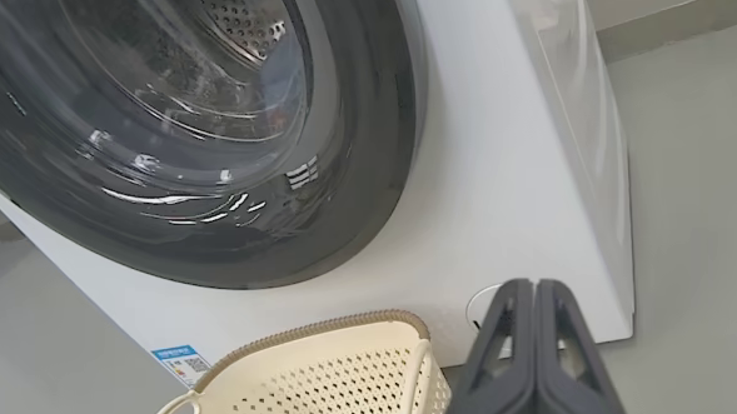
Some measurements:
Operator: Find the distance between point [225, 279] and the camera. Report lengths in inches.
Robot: 24.3 in
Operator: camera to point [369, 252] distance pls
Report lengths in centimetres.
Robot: 59.2 cm
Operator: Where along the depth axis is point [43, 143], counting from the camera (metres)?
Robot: 0.621 m
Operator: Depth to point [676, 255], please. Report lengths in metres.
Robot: 0.636 m
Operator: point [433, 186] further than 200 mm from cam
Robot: yes
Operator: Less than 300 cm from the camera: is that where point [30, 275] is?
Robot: yes
